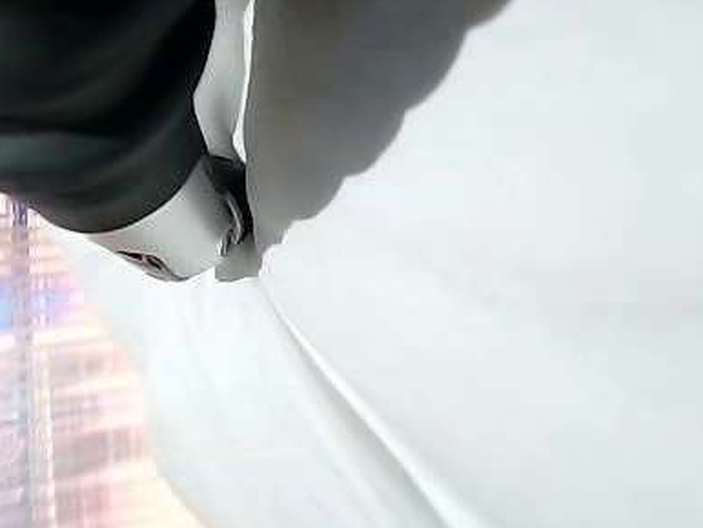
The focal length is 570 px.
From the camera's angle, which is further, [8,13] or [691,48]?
[691,48]

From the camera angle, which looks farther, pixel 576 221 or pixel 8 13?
pixel 576 221

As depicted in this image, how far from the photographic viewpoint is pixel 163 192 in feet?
0.28

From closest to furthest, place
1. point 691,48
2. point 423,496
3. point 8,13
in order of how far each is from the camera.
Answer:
point 8,13, point 691,48, point 423,496

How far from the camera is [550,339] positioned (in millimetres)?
90

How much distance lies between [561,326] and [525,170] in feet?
0.08

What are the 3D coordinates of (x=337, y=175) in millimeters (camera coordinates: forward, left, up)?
(98, 2, 15)

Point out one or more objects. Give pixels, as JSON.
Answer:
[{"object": "white cloth", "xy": [563, 252]}]

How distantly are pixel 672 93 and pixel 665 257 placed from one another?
0.02 m

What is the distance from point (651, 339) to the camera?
0.275 ft

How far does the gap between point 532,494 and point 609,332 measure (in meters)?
0.03

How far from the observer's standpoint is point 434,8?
0.297 feet

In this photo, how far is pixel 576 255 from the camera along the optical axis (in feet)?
0.28

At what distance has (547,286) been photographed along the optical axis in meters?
0.09

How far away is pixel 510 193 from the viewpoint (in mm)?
89

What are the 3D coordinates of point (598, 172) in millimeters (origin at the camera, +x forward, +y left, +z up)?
(84, -33, 13)

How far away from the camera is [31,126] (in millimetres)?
65
